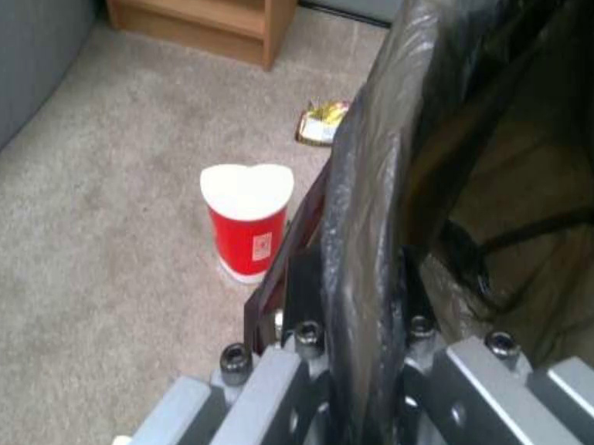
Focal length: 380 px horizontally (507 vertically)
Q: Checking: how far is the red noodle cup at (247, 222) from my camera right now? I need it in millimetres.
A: Measured from the camera, the red noodle cup at (247, 222) is 497 millimetres away.
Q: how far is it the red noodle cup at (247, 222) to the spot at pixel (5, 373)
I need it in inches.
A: A straight line from the red noodle cup at (247, 222) to the spot at pixel (5, 373) would be 12.4 inches long.
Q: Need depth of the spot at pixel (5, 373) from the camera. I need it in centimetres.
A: In this image, the depth of the spot at pixel (5, 373) is roughly 46.1 centimetres.
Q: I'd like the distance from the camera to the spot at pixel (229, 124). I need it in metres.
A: The distance from the camera to the spot at pixel (229, 124) is 0.772 metres.
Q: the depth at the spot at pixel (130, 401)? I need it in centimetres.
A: Along the camera's viewing axis, the spot at pixel (130, 401) is 46.2 centimetres out.
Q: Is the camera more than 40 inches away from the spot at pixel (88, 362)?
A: no
